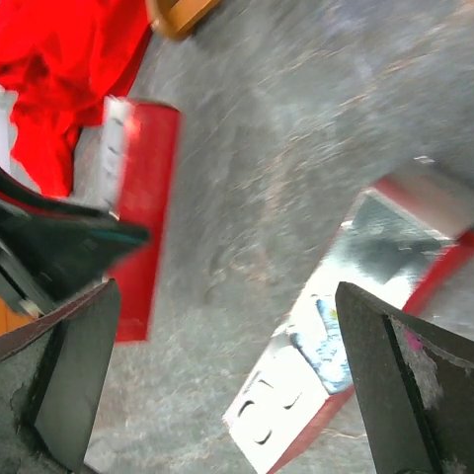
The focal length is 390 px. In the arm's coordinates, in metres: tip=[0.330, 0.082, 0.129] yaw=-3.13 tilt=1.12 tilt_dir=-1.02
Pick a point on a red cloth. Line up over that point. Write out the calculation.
Red cloth: at (57, 69)
Where the gripper would land: (334, 279)
Error right in the picture ≈ -0.362 m
Error up in the picture ≈ 0.229 m
Picture right, in the arm's axes = (cos(yaw), sin(yaw)) = (cos(-3.13), sin(-3.13)) = (-1.000, -0.012)
Picture up, in the arm's axes = (-sin(yaw), cos(yaw)) = (0.012, -1.000)
Move = error right · picture right + error up · picture up = -0.362 · (-1.000, -0.012) + 0.229 · (0.012, -1.000) = (0.365, -0.225) m
New position = tip + move = (0.330, 0.082) + (0.365, -0.225) = (0.695, -0.143) m
Distance to move = √(0.365² + (-0.225)²) = 0.429 m
Lined up before the move (within 0.02 m)? 0.429 ≥ 0.02, so no
